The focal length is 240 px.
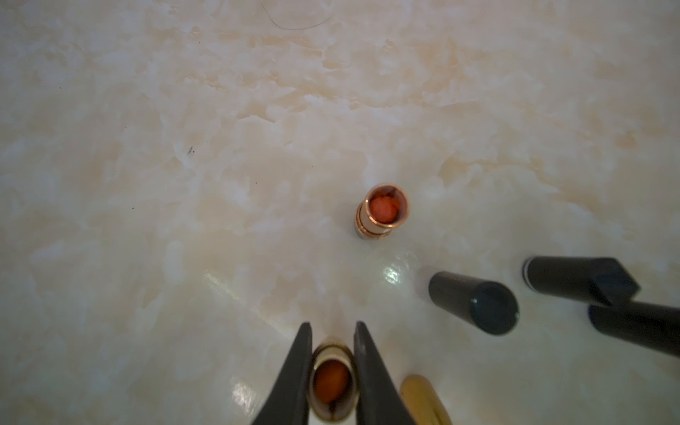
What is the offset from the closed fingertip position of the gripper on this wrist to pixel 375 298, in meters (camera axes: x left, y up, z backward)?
(-0.025, -0.001, -0.045)

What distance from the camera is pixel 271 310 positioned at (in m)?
0.141

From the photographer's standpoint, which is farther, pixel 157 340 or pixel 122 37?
pixel 122 37

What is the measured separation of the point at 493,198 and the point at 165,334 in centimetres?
21.3

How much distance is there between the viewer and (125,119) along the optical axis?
16.7 centimetres

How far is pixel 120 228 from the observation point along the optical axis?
153 mm

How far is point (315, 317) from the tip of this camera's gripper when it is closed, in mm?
47

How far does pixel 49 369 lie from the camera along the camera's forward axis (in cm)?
13.9

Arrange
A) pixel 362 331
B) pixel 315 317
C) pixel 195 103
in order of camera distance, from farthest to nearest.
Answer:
pixel 195 103, pixel 315 317, pixel 362 331

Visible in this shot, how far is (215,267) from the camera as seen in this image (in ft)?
0.481

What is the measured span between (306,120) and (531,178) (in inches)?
5.87

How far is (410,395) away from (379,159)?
4.86 inches

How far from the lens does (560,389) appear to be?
129mm

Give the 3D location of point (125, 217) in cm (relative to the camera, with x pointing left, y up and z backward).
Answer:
(13.5, -0.8, -15.5)

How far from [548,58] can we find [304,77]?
171 mm

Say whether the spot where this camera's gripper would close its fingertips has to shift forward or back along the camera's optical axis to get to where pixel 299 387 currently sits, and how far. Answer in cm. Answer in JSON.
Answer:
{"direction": "back", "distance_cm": 2.9}

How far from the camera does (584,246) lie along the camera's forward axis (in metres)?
0.142

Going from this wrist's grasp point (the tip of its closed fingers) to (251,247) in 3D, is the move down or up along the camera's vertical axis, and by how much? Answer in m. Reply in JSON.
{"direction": "up", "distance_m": 0.025}

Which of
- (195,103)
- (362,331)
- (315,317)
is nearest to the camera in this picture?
(362,331)

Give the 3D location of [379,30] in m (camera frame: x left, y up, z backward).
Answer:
(-0.035, 0.118, -0.174)

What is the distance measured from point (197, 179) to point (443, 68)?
0.182 m

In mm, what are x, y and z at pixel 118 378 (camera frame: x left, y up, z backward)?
(123, -94, -137)

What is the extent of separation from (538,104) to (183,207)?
24.4 centimetres

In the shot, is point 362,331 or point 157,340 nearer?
point 362,331

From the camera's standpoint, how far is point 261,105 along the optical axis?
0.166m

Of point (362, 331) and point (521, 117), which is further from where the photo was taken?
point (521, 117)

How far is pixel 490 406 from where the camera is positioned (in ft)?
0.421
